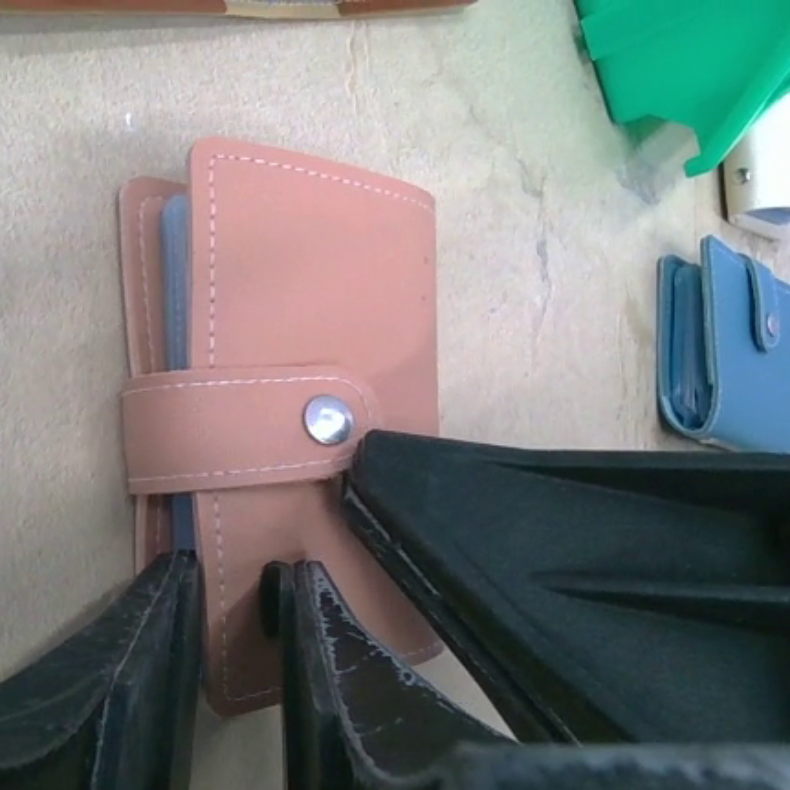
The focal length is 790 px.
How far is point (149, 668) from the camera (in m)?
0.092
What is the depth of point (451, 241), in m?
0.227
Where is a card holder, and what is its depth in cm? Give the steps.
Position in the image: (310, 297)
Edges: (123, 427), (437, 425)
Apparent size = sqrt((437 - 123)^2 + (427 - 425)^2) = 314 px
Actual size: about 6.7 cm
Depth = focal length * actual size / apparent size = 790 * 6.7 / 314 = 16.9 cm
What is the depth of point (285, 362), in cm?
15.2
